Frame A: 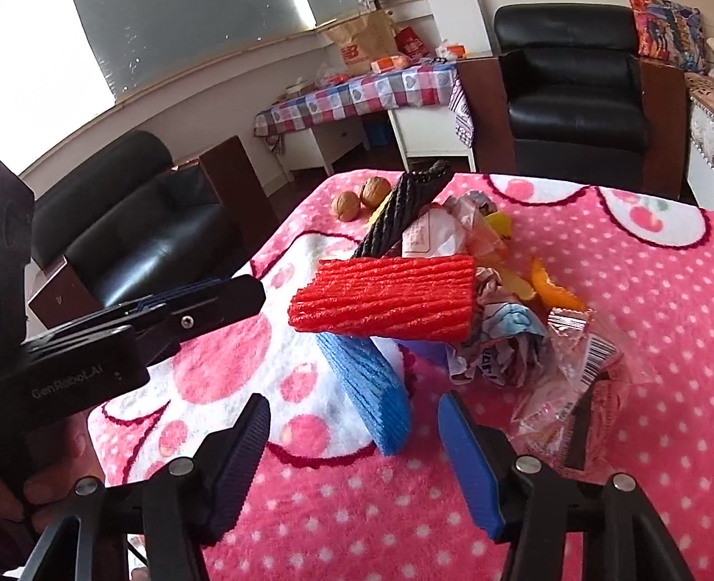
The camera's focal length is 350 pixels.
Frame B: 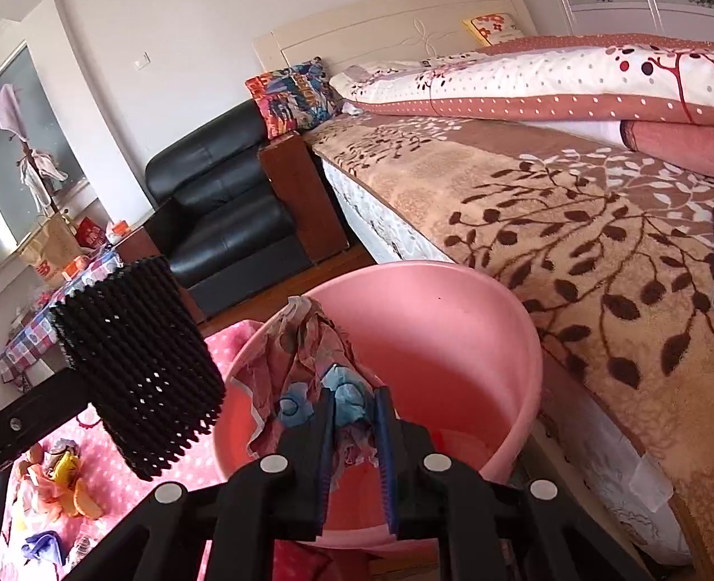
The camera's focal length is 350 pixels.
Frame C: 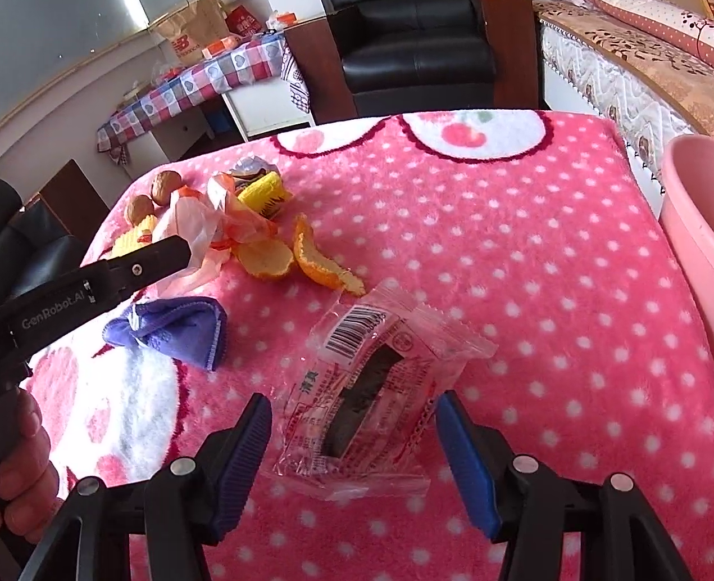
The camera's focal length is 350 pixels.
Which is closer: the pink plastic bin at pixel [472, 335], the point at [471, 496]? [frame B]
The point at [471, 496]
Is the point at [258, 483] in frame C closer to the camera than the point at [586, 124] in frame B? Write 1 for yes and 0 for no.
1
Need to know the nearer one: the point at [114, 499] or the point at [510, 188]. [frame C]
The point at [114, 499]
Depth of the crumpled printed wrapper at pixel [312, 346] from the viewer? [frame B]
5.6 inches
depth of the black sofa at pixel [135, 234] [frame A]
46.9 inches
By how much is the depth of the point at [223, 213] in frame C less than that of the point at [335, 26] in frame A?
51.6 inches
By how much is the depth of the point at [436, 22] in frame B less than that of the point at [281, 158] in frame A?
20.8 inches
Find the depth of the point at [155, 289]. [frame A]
37.6 inches
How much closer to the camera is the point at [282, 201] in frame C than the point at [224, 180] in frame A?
33.7 inches
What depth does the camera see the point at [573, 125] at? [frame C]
8.3 inches
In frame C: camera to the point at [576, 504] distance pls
2.3 inches
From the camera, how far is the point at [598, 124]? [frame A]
35.6 inches
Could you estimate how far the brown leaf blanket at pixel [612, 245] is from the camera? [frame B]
8.7 inches
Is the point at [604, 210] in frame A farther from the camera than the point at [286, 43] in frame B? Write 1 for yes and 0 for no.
0
